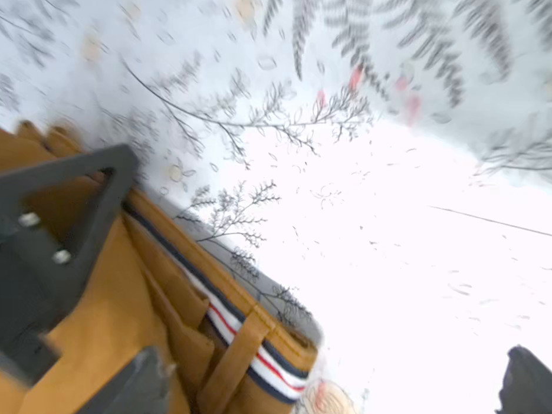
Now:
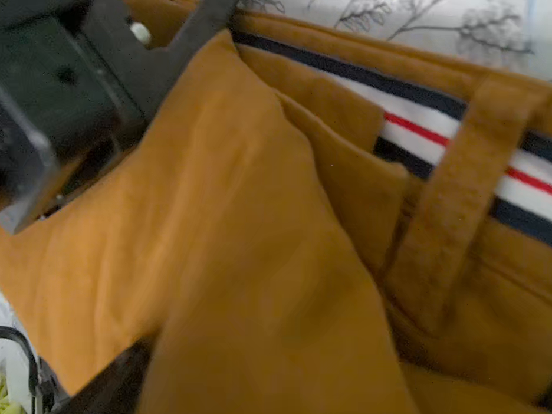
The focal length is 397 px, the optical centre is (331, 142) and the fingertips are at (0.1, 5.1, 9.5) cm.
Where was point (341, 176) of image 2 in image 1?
[181, 344]
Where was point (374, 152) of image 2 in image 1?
[199, 329]
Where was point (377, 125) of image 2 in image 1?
[203, 312]
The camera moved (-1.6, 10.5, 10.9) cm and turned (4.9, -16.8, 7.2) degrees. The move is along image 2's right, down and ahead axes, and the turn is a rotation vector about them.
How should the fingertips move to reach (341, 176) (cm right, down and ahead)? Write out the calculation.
In image 1: (181, 344)
Lens distortion: small, but non-square pixels can throw off triangulation
Estimated depth: about 9.9 cm
Right of the camera = (x - centre x) * depth / focal length = (341 - 331) * 9.9 / 397 = 0.2 cm
Down from the camera = (y - centre y) * depth / focal length = (176 - 142) * 9.9 / 397 = 0.8 cm
From the fingertips = (right, down, depth) - fingertips = (0.2, 0.8, 9.9) - (0.1, 5.1, 9.5) = (0.1, -4.3, 0.4) cm
Between the fingers? no
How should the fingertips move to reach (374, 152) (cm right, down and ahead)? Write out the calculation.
In image 1: (199, 329)
Lens distortion: small, but non-square pixels can throw off triangulation
Estimated depth: about 10.5 cm
Right of the camera = (x - centre x) * depth / focal length = (374 - 331) * 10.5 / 397 = 1.1 cm
Down from the camera = (y - centre y) * depth / focal length = (152 - 142) * 10.5 / 397 = 0.3 cm
From the fingertips = (right, down, depth) - fingertips = (1.1, 0.3, 10.5) - (0.1, 5.1, 9.5) = (1.0, -4.8, 1.0) cm
Between the fingers? no
